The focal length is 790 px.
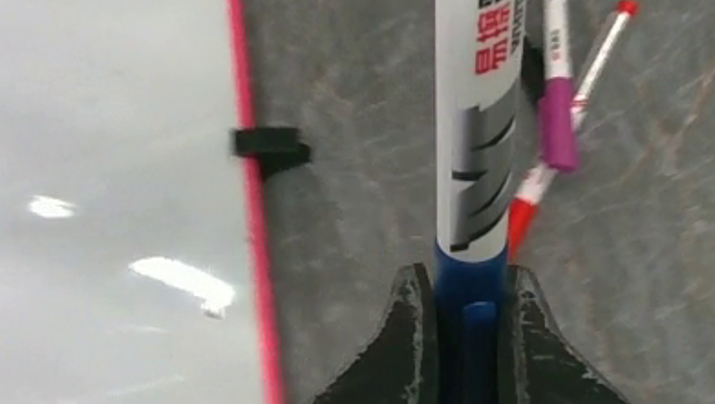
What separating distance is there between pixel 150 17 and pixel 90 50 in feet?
0.110

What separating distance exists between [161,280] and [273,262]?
5.9 centimetres

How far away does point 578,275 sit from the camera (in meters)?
0.322

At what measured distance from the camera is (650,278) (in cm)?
30.7

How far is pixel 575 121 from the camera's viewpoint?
332 mm

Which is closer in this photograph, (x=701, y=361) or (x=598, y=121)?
(x=701, y=361)

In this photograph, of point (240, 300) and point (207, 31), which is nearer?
point (240, 300)

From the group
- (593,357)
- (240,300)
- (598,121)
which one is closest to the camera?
(593,357)

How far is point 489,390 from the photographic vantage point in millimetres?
118

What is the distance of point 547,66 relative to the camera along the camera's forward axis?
0.332 metres

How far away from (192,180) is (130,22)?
0.275ft

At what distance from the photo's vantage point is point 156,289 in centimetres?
35.3

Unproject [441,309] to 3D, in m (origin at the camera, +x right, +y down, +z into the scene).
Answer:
(0.013, 0.016, 0.118)

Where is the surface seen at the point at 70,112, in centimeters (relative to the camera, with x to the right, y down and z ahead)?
(-12.3, -3.9, 36.9)

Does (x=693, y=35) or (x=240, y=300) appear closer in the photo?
(x=693, y=35)

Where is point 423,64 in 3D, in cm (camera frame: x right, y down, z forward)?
(3.3, -6.7, 38.4)

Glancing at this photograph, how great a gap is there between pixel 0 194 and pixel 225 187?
90 millimetres

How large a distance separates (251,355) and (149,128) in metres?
0.113

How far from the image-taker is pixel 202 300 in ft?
1.172

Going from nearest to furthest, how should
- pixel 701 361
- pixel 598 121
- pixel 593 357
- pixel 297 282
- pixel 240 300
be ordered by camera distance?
pixel 701 361
pixel 593 357
pixel 598 121
pixel 240 300
pixel 297 282

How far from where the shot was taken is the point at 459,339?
116 mm

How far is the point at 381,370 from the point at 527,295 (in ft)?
0.106

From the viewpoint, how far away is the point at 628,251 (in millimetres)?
314
